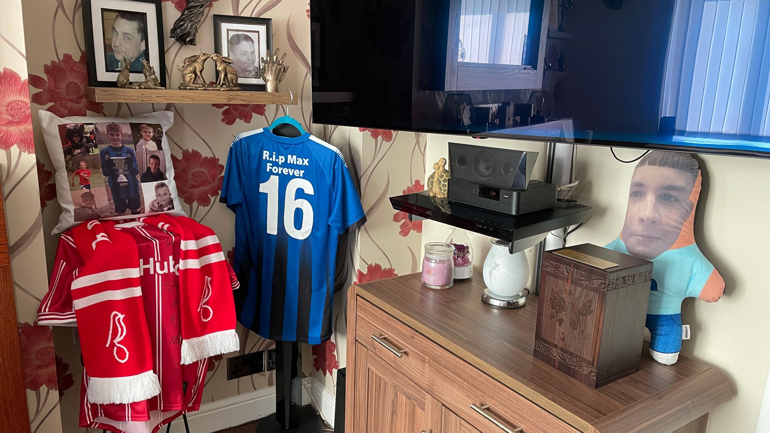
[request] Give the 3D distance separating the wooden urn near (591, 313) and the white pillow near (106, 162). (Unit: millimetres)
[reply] 1434 millimetres
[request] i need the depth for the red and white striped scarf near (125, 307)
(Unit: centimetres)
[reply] 183.1 centimetres
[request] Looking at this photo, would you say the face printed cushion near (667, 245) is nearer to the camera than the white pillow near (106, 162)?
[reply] yes
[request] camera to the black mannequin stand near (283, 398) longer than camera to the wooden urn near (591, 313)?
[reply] yes
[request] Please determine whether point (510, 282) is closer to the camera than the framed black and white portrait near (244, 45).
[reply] yes
